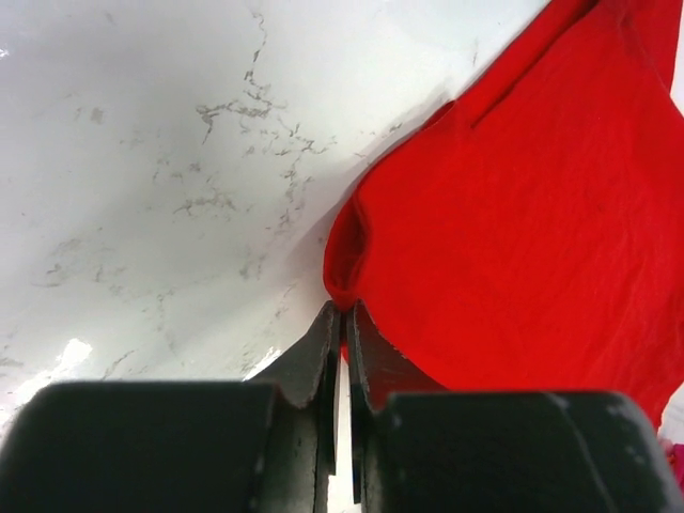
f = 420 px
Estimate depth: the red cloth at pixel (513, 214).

0.237 meters

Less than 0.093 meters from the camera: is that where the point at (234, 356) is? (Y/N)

N

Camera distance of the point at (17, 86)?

0.103 meters

